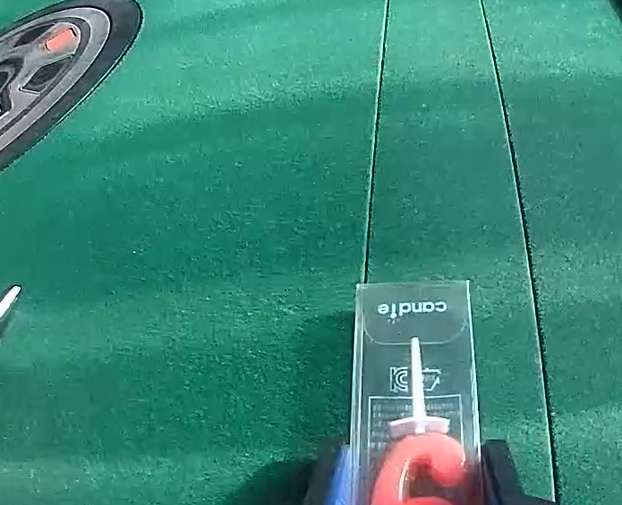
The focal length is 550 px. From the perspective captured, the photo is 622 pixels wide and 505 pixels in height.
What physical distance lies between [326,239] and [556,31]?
162 millimetres

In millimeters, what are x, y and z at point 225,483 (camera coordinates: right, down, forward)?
(-23, 57, 130)

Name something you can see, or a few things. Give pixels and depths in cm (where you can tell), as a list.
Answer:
- clear case (413, 424)
- counter (239, 156): 20.7 cm

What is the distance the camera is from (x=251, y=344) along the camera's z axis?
0.154m

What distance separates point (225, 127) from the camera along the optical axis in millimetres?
221

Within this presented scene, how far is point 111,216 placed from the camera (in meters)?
0.201

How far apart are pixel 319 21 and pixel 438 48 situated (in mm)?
69

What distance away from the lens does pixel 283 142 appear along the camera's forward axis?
0.207 m

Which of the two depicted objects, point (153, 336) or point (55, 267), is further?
point (55, 267)

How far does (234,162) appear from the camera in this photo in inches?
8.07

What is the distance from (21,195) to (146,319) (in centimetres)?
11.1

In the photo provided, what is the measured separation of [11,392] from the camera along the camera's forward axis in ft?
0.529

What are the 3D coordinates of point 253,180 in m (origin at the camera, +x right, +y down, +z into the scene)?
(-0.021, -0.026, 0.196)

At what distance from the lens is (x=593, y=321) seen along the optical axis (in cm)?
13.7

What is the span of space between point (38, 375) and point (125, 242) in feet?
0.183

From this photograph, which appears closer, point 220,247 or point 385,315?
point 385,315

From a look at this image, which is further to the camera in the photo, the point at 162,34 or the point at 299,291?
the point at 162,34

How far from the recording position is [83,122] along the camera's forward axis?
0.250 m
